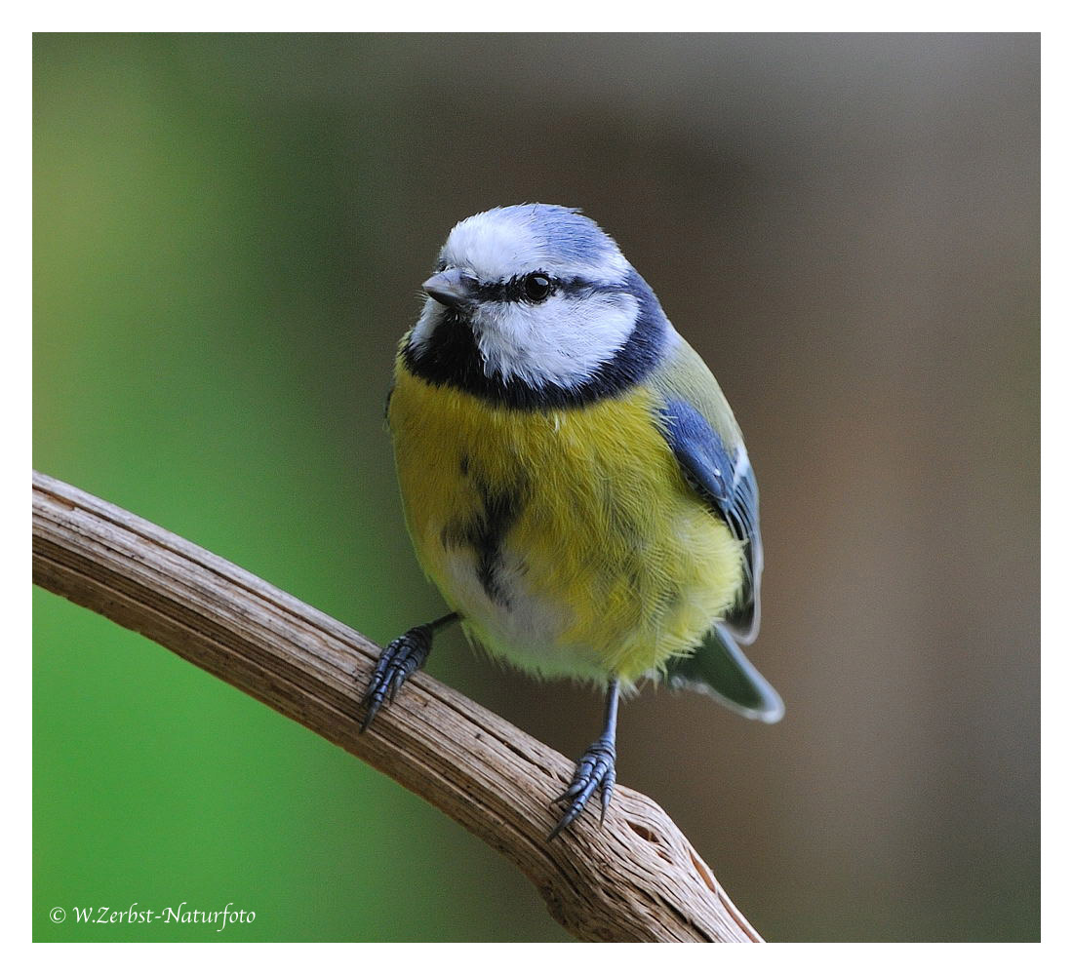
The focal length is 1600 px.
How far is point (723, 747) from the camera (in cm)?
26.0
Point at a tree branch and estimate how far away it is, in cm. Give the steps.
Pixel: (404, 735)
Opposite edges: (33, 504), (758, 939)
Span in pixels = √((758 − 33)² + (939 − 504)²) = 845 px
Actual span ≈ 11.3 cm
Depth = focal length × actual span / span in pixels = 1600 × 11.3 / 845 = 21.4 cm
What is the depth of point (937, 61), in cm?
23.4
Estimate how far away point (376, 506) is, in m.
0.260
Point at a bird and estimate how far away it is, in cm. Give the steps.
Pixel: (572, 479)
Opposite edges: (491, 213), (602, 822)
Span in pixels = √((602 − 491)² + (822 − 213)²) = 619 px
Actual span ≈ 8.3 cm
Depth = focal length × actual span / span in pixels = 1600 × 8.3 / 619 = 21.5 cm
